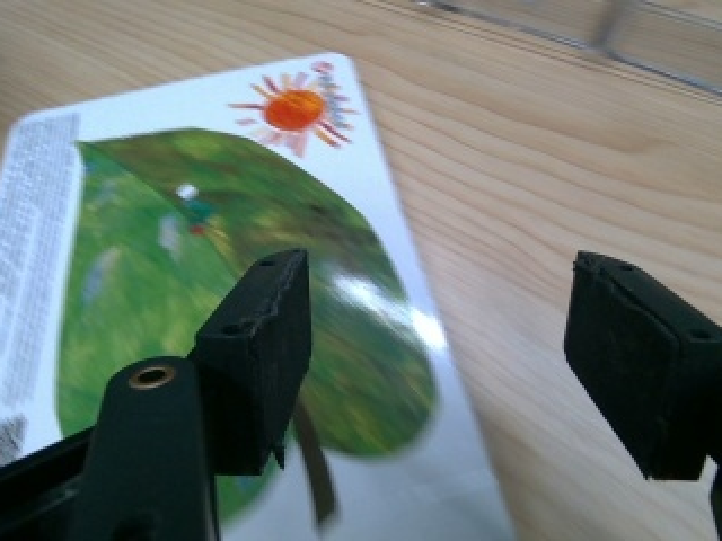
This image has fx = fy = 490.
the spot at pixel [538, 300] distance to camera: 0.142 m.
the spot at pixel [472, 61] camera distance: 0.203 m.
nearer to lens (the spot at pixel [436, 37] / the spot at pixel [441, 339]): The spot at pixel [441, 339].
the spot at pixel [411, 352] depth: 0.134 m.
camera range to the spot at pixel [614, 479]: 0.114 m.
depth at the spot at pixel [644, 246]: 0.147 m.
